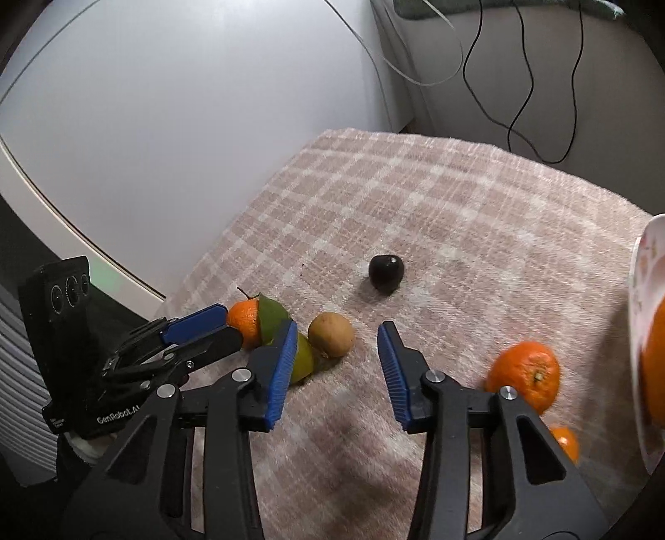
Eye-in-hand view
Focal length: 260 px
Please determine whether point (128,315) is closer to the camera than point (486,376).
No.
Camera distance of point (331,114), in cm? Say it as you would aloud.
Thirty-seven centimetres.
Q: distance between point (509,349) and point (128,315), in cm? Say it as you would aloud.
Forty centimetres.
